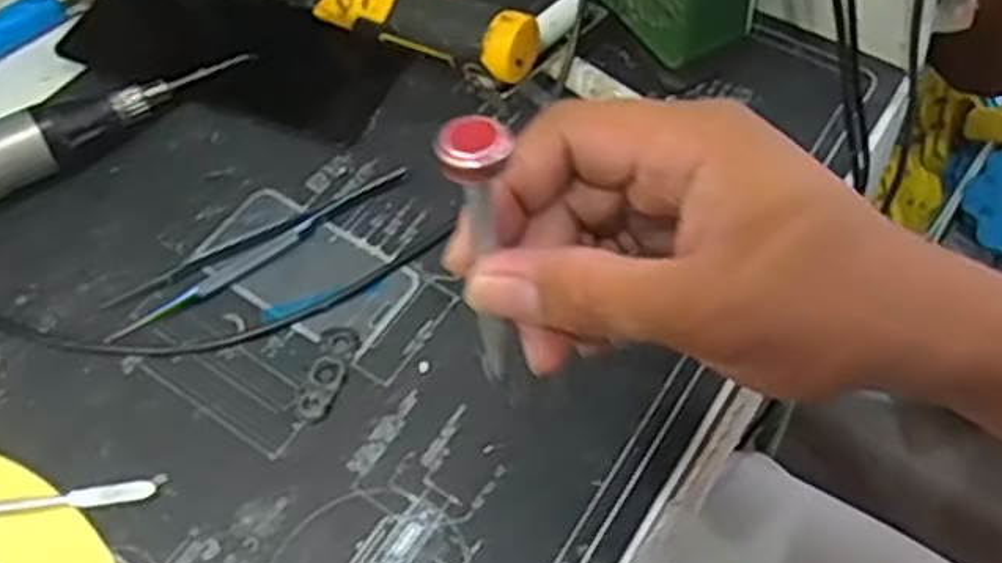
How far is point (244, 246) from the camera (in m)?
0.407
